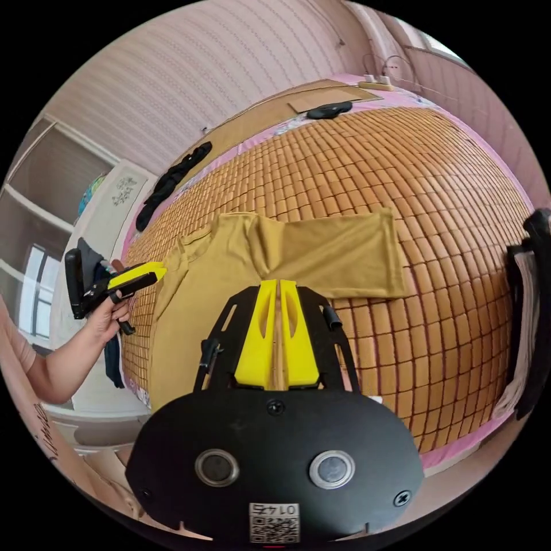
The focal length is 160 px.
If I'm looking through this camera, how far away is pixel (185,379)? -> 9.9 inches
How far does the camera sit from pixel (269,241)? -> 9.7 inches
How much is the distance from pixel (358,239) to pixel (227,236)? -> 9.3 inches
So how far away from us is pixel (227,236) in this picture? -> 11.9 inches
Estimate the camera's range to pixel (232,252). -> 11.2 inches
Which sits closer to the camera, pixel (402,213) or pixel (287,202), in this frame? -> pixel (402,213)
